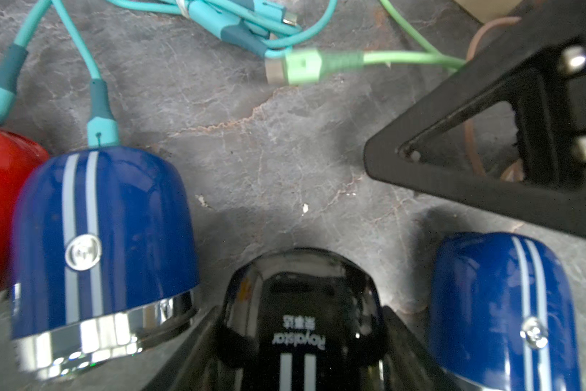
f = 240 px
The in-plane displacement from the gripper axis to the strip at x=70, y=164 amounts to 8.0 centimetres to the left and 5.4 centimetres up.
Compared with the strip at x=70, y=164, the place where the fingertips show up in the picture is lower.
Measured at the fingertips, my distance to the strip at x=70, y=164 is 9.7 centimetres.
